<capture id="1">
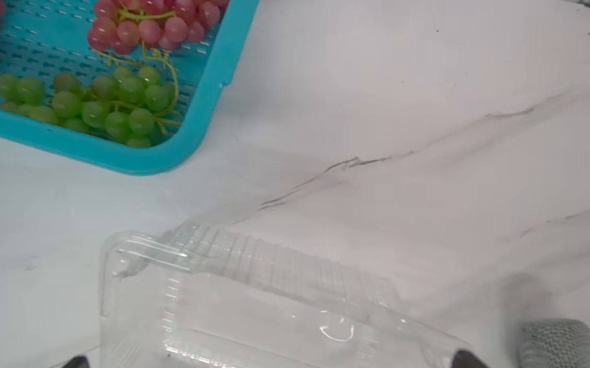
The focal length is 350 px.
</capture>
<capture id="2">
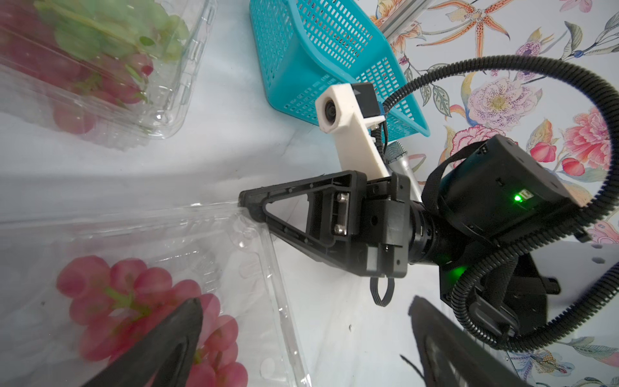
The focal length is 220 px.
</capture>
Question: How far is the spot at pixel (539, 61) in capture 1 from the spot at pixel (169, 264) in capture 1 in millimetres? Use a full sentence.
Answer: The distance from the spot at pixel (539, 61) in capture 1 to the spot at pixel (169, 264) in capture 1 is 403 millimetres.

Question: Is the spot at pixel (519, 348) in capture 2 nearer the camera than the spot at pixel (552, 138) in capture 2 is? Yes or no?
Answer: Yes

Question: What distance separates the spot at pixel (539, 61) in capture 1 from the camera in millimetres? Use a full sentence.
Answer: The spot at pixel (539, 61) in capture 1 appears at a camera distance of 382 millimetres.

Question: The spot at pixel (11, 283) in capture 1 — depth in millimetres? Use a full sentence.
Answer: From where the picture was taken, the spot at pixel (11, 283) in capture 1 is about 237 millimetres away.

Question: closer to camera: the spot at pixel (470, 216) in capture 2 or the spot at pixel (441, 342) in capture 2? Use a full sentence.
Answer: Of the spot at pixel (470, 216) in capture 2 and the spot at pixel (441, 342) in capture 2, the one in front from the camera's view is the spot at pixel (441, 342) in capture 2.

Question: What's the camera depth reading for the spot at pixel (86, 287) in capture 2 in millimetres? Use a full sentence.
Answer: The distance between the lens and the spot at pixel (86, 287) in capture 2 is 117 millimetres.

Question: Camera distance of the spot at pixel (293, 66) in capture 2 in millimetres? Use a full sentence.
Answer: The z-distance from the camera to the spot at pixel (293, 66) in capture 2 is 231 millimetres.

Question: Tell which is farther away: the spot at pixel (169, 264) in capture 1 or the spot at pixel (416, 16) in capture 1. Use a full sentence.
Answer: Between the spot at pixel (169, 264) in capture 1 and the spot at pixel (416, 16) in capture 1, the more distant from the lens is the spot at pixel (416, 16) in capture 1.

